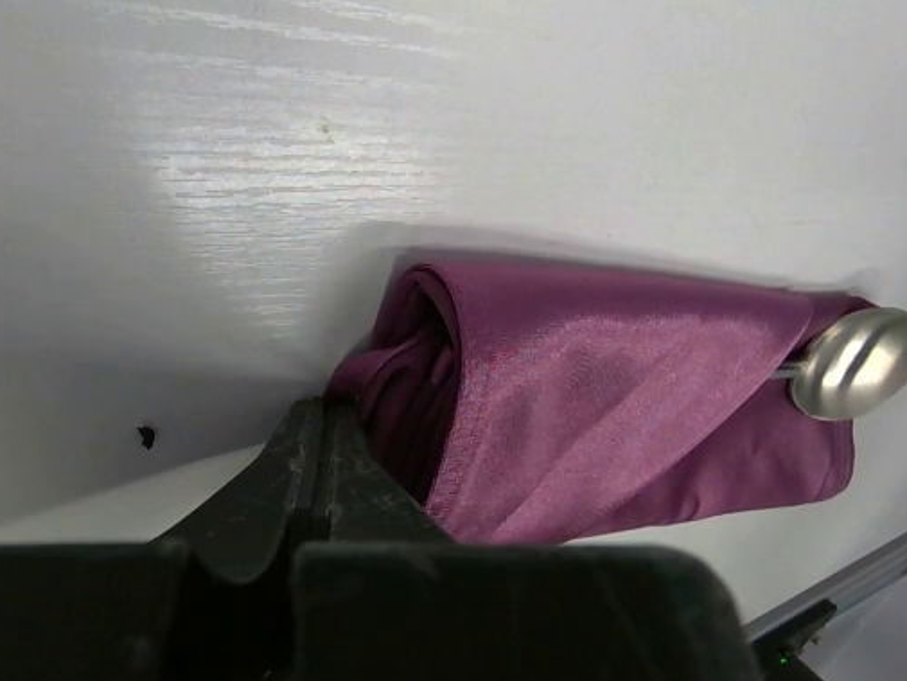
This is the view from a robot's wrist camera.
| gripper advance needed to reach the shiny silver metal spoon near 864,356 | 0.068 m |
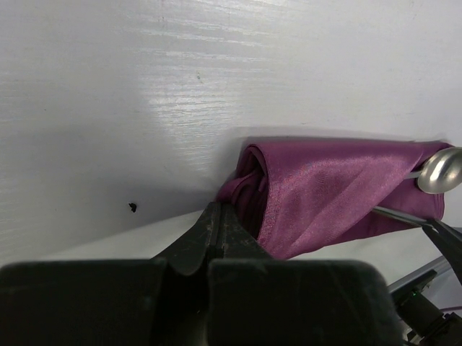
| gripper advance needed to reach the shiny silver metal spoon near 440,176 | 0.069 m |
